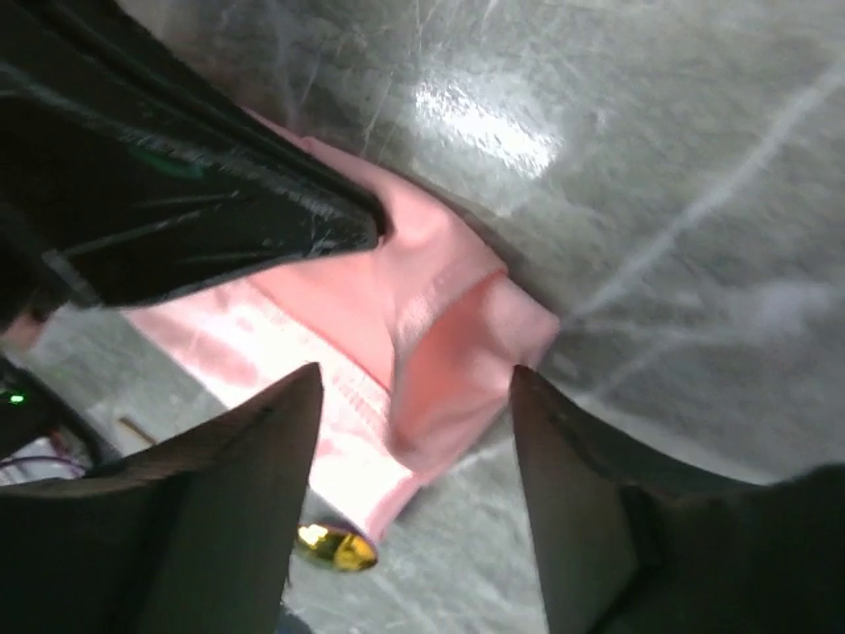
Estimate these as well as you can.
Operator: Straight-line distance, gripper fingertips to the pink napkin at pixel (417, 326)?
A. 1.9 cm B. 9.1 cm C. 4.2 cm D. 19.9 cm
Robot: A. 1.9 cm
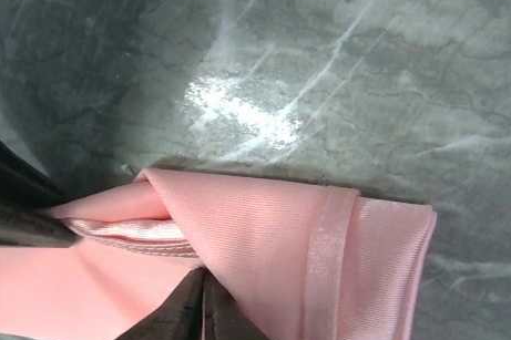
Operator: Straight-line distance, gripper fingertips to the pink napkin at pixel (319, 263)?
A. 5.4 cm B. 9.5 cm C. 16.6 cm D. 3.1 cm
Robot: A. 5.4 cm
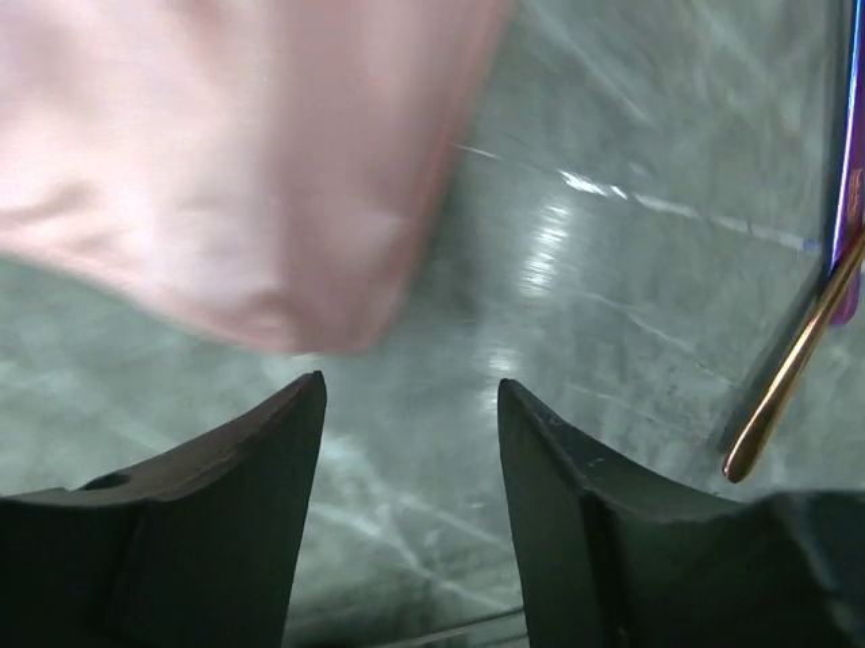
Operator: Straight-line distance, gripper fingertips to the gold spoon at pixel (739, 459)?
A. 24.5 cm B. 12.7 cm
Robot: B. 12.7 cm
